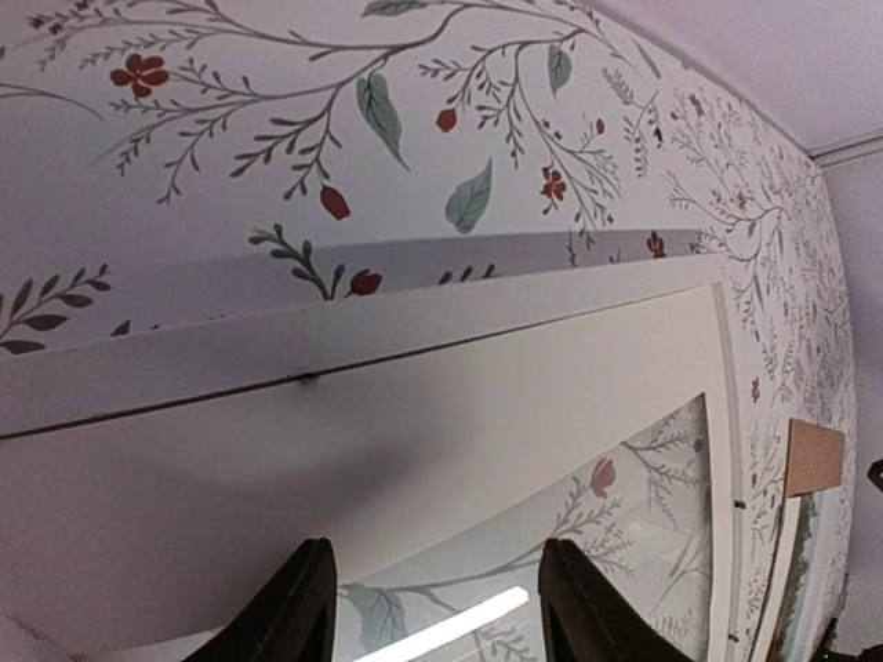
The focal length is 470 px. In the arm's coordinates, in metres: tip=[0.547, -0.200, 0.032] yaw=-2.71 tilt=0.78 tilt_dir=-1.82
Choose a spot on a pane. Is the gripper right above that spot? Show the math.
Pane: pixel (636, 506)
Going straight down, the gripper lands at: (402, 541)
Offset right in the image ≈ 0.117 m
Offset up in the image ≈ -0.014 m, ignoring height (the point only appears above the landing spot because of the viewpoint)
Image right, in the arm's axes = (cos(yaw), sin(yaw)) = (cos(-2.71), sin(-2.71)) = (-0.908, -0.418)
Image up, in the arm's axes = (-sin(yaw), cos(yaw)) = (0.418, -0.908)
Move = offset right × image right + offset up × image up = 0.117 × (-0.908, -0.418) + (-0.014) × (0.418, -0.908) = (-0.112, -0.036) m
Goal = tip + move = (0.547, -0.200) + (-0.112, -0.036) = (0.435, -0.236) m
Distance to move = √((-0.112)² + (-0.036)²) = 0.118 m
Lined up (within 0.02 m)? 0.118 ≥ 0.02, so no
